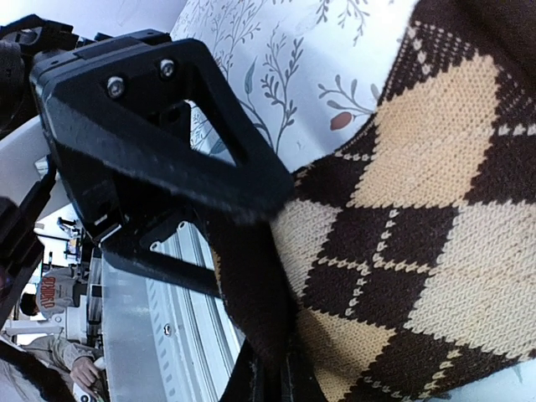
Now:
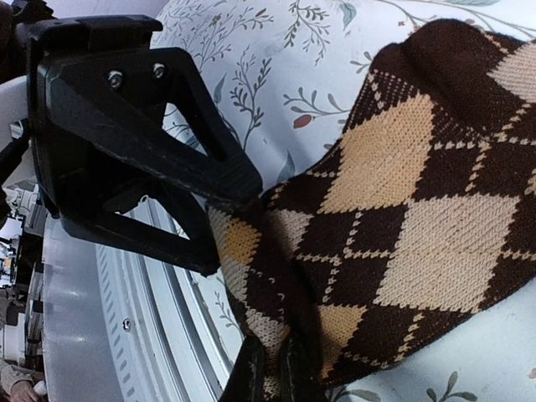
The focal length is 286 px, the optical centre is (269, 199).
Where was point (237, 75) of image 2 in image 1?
[267, 60]
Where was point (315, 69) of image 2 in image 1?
[354, 51]
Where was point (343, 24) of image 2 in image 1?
out of view
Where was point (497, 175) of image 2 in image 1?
moved
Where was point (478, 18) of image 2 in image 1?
out of view
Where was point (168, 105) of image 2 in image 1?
hidden
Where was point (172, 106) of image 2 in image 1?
hidden
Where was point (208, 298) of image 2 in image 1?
hidden
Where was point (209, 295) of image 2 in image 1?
hidden
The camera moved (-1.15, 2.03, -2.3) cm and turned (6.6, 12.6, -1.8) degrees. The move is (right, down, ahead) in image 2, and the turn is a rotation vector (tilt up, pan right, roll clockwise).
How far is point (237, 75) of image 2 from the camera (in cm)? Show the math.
Same point in image 1: (267, 60)
Lens distortion: too large to triangulate
Estimated depth ≈ 18.6 cm
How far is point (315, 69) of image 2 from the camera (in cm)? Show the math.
Same point in image 1: (354, 51)
Lens distortion: too large to triangulate
Estimated depth ≈ 13.9 cm
